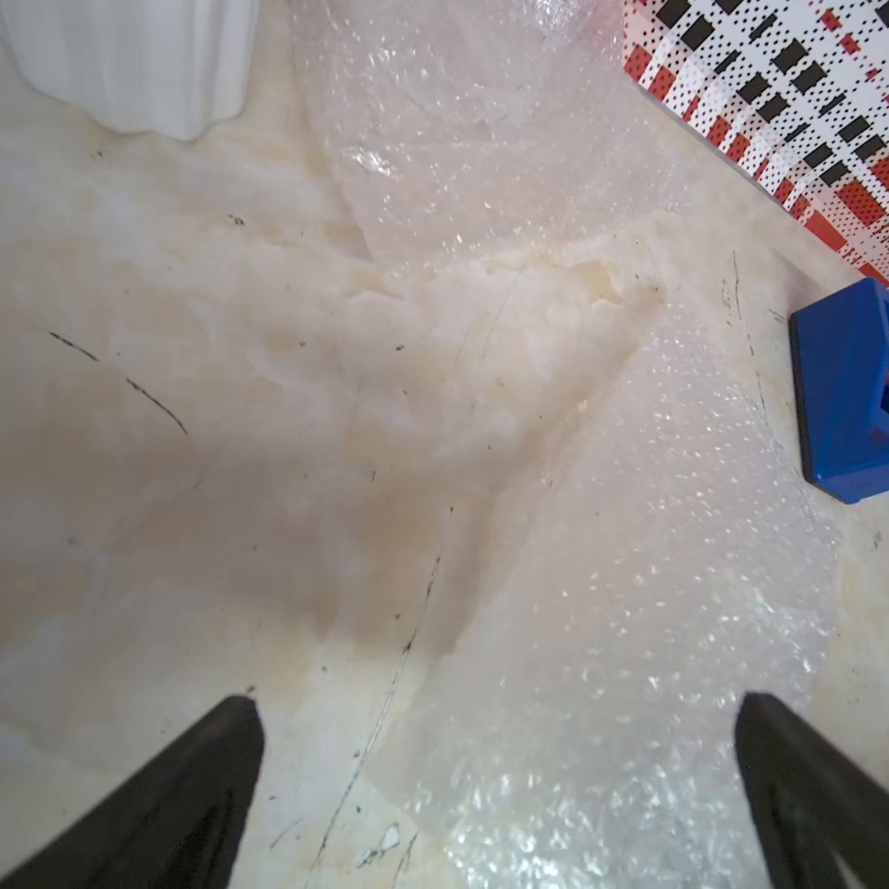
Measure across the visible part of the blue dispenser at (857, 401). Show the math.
Physical span: about 15.6 cm
Edges: (837, 292), (875, 494)
Span in the image = sqrt((875 - 837)^2 + (494 - 292)^2) = 206 px
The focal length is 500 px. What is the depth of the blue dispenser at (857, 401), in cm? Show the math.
Depth = focal length * physical span / span in the image = 500 * 15.6 / 206 = 37.9 cm
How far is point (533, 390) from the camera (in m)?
0.253
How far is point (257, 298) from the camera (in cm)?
19.1
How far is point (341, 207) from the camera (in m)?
0.221
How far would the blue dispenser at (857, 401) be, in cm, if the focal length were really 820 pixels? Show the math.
Depth = focal length * physical span / span in the image = 820 * 15.6 / 206 = 62.1 cm
